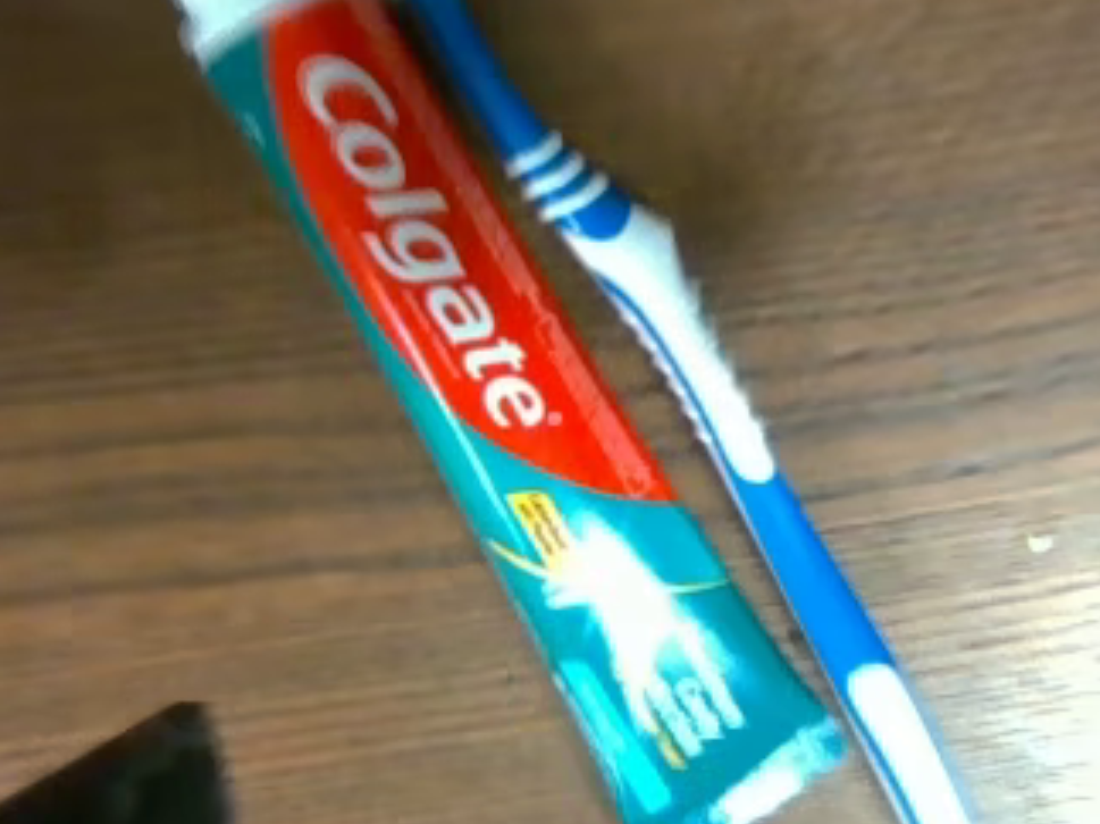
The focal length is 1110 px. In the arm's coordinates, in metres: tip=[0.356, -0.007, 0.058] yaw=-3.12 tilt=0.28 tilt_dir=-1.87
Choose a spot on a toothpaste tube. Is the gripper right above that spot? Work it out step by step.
Toothpaste tube: pixel (706, 723)
Where the gripper would land: (682, 567)
Gap right in the image ≈ 0.004 m
Gap up in the image ≈ -0.022 m
Image right, in the arm's axes = (cos(yaw), sin(yaw)) = (cos(-3.12), sin(-3.12)) = (-1.000, -0.022)
Image up, in the arm's axes = (-sin(yaw), cos(yaw)) = (0.022, -1.000)
Move = gap right * image right + gap up * image up = 0.004 * (-1.000, -0.022) + (-0.022) * (0.022, -1.000) = (-0.004, 0.022) m
New position = tip + move = (0.356, -0.007) + (-0.004, 0.022) = (0.352, 0.015) m
Length of the move = sqrt((-0.004)^2 + 0.022^2) = 0.022 m
Lined up (within 0.02 m)? 0.022 >= 0.02, so no
